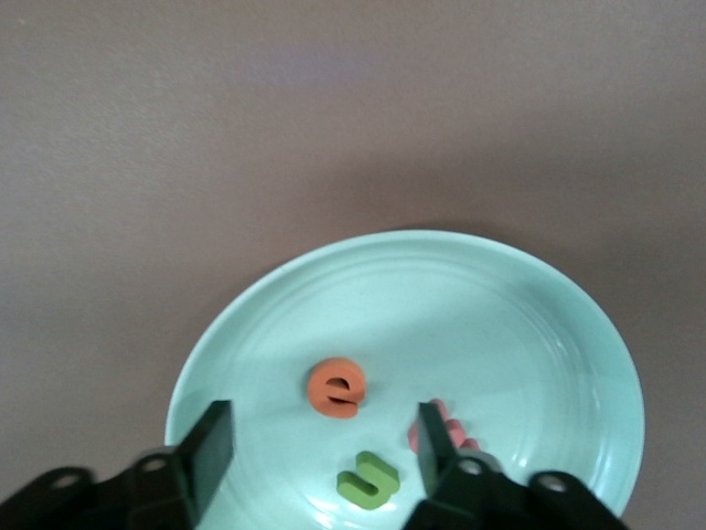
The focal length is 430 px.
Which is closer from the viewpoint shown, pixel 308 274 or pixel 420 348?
pixel 308 274

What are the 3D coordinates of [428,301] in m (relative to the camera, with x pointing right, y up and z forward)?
(0.030, -0.015, 0.179)

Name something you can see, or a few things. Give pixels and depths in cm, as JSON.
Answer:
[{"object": "green plate", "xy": [496, 320], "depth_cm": 18.1}]

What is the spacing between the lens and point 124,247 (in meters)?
0.180

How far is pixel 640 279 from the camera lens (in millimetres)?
186

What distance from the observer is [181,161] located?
0.171 m

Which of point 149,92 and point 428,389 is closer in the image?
point 149,92

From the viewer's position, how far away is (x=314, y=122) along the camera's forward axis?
6.61 inches

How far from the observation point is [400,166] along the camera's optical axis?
6.80 inches

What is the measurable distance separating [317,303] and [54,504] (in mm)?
104

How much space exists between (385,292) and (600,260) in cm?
9.5

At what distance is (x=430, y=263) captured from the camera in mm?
170

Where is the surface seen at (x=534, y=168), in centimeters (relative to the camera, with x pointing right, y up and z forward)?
(7.3, 4.0, 17.3)

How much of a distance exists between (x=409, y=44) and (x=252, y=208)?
3.49 inches

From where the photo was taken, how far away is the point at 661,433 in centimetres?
20.6

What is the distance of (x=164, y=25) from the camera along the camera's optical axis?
15.9 cm

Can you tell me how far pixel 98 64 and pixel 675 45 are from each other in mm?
221
